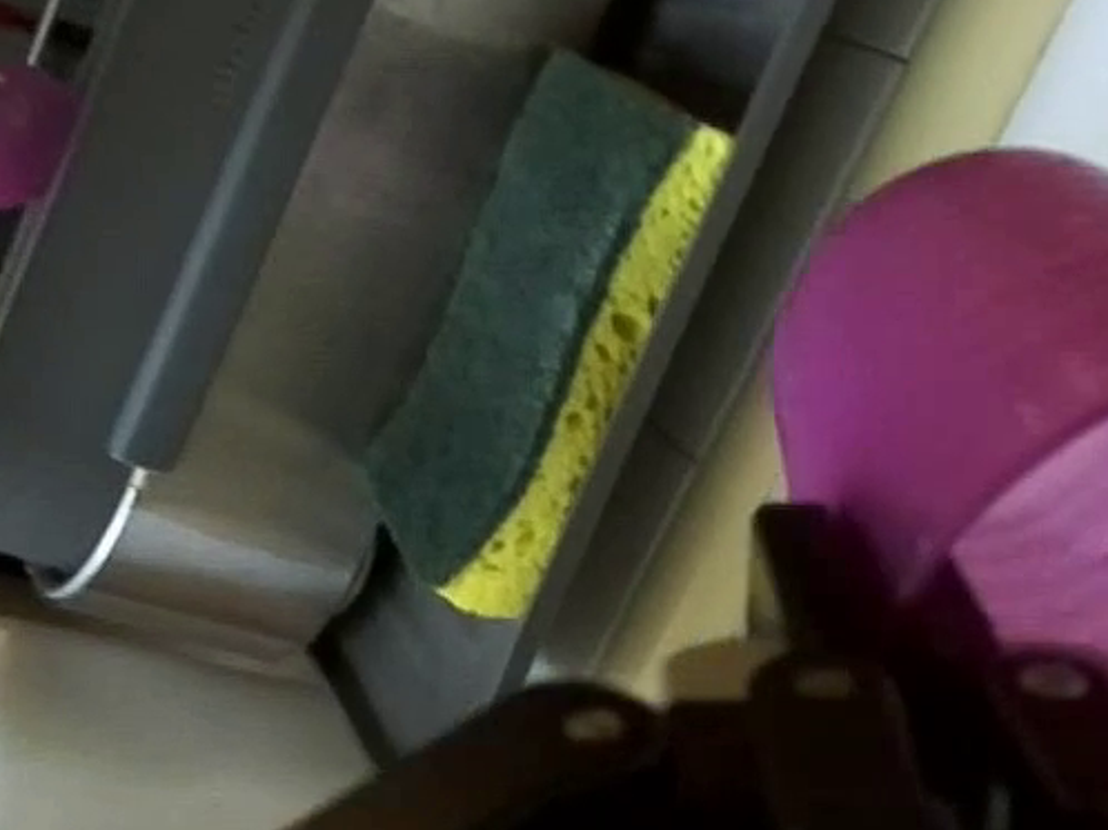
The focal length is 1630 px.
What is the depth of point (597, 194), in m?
0.35
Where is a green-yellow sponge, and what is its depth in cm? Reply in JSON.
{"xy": [548, 323], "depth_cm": 35.0}
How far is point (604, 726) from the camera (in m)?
0.12
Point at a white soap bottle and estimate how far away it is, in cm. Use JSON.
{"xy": [103, 768], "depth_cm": 44.2}
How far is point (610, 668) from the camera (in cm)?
42.5
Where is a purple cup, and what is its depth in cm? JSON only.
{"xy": [1060, 281], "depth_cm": 15.6}
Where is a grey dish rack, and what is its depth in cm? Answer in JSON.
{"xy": [259, 81], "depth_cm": 37.1}
